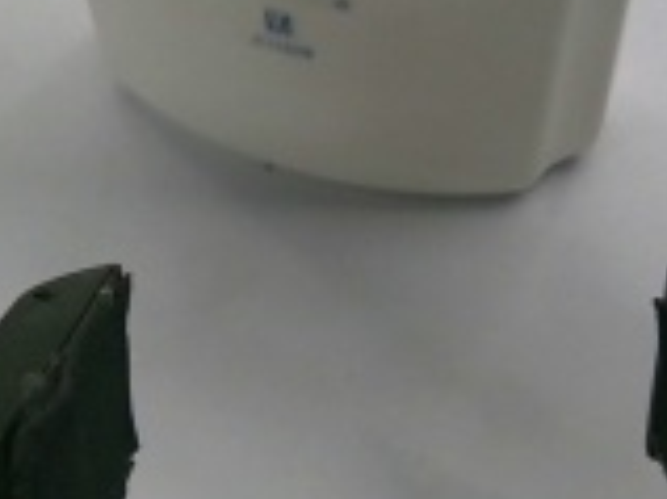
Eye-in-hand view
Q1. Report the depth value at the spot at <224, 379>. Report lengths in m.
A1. 0.155 metres.

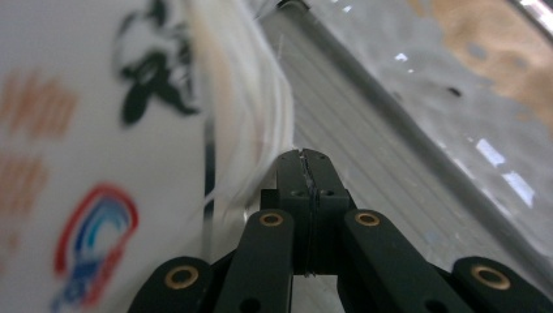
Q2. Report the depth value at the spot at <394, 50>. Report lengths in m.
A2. 0.128 metres.

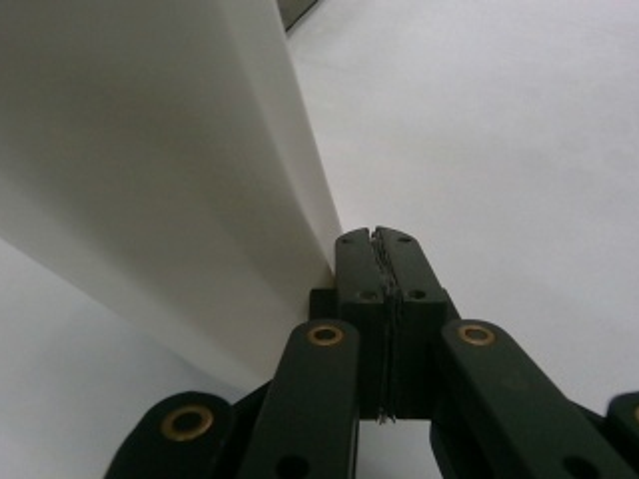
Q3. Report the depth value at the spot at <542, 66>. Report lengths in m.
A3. 0.192 metres.

